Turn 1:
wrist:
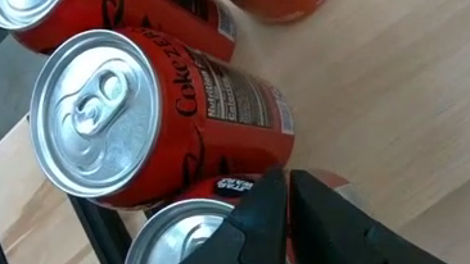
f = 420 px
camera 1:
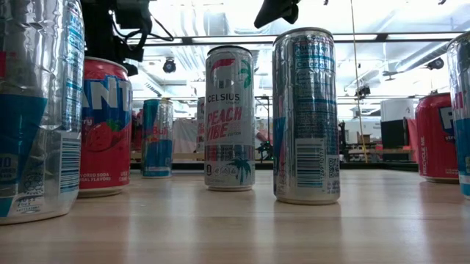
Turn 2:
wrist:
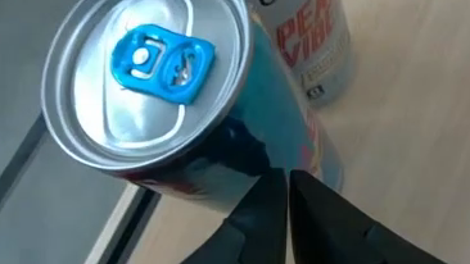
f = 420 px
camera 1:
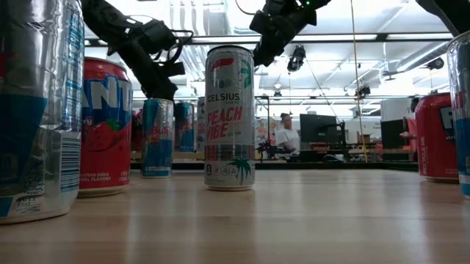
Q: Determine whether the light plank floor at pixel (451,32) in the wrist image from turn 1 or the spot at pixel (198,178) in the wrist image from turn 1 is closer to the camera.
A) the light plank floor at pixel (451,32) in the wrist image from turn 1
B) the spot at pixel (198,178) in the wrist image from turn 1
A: B) the spot at pixel (198,178) in the wrist image from turn 1
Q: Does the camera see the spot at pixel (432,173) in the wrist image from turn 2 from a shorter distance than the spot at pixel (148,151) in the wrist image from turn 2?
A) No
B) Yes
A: A) No
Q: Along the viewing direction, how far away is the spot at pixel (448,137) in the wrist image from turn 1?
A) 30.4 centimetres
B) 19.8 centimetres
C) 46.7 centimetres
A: B) 19.8 centimetres
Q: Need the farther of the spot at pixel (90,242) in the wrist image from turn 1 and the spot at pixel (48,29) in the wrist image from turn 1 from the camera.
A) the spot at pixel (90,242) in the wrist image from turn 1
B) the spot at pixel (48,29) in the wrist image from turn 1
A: A) the spot at pixel (90,242) in the wrist image from turn 1
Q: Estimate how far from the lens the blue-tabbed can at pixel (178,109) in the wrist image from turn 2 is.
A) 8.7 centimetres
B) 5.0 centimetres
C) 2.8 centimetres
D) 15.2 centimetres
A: A) 8.7 centimetres
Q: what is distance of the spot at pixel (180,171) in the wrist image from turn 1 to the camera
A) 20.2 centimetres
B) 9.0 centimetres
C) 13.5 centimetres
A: C) 13.5 centimetres
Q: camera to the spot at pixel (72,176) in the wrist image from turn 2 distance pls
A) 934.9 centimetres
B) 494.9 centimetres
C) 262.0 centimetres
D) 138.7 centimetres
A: D) 138.7 centimetres
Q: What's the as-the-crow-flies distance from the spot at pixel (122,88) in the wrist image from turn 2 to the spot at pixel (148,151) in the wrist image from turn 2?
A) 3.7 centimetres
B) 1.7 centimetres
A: B) 1.7 centimetres
